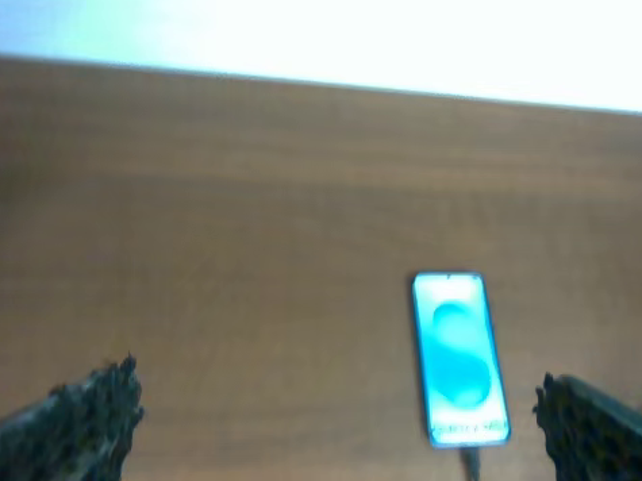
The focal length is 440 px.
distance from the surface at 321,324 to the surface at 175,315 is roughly 13 centimetres
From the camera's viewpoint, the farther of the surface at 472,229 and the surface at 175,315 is the surface at 472,229.
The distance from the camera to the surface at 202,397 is 38 centimetres.
